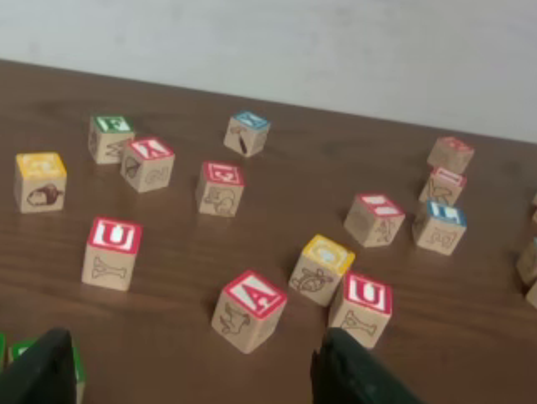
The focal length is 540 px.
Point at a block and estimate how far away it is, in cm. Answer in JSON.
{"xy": [250, 303], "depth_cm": 30.9}
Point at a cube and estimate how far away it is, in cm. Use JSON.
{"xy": [326, 259], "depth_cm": 35.7}
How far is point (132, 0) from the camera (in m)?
0.57
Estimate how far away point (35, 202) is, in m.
0.38
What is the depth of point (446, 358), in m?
0.35
